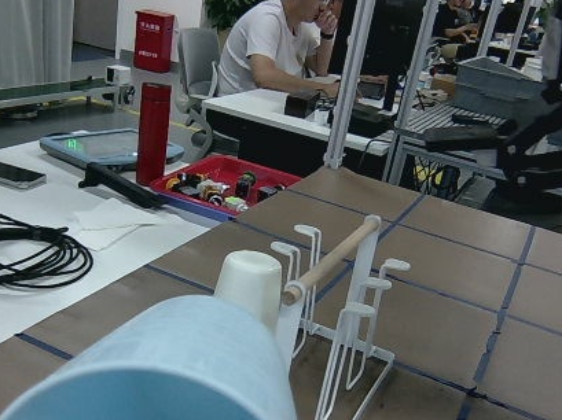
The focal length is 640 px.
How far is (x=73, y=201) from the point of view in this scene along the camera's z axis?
1.274m

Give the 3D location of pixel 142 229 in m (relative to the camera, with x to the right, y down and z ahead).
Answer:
(-0.264, 0.038, 1.205)

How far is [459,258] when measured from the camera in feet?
3.715

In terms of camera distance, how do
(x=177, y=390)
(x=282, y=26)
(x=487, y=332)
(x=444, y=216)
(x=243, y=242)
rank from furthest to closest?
(x=282, y=26) > (x=444, y=216) > (x=243, y=242) > (x=487, y=332) > (x=177, y=390)

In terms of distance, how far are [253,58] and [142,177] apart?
1.430 m

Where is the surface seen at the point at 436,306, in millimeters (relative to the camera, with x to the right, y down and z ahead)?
(231, 144, 947)

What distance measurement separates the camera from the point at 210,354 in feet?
0.486

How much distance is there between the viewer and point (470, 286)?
103.5cm

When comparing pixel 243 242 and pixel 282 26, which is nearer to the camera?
pixel 243 242

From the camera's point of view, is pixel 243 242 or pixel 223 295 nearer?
pixel 223 295

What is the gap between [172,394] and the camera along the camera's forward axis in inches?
8.33

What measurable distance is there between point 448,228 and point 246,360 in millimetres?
1159

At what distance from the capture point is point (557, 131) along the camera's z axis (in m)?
0.339

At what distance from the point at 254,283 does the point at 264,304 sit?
0.075ft

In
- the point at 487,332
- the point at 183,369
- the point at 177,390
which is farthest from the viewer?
the point at 487,332

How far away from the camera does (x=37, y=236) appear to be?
1.090 meters

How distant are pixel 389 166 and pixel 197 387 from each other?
6.141ft

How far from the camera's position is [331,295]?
0.924 meters

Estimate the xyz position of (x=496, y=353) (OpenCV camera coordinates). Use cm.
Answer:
(28.7, 19.2, 84.8)

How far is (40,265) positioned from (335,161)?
729 millimetres

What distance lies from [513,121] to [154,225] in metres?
0.957

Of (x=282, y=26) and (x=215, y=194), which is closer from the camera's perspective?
(x=215, y=194)

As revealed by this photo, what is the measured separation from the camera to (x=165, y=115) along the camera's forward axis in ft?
4.528
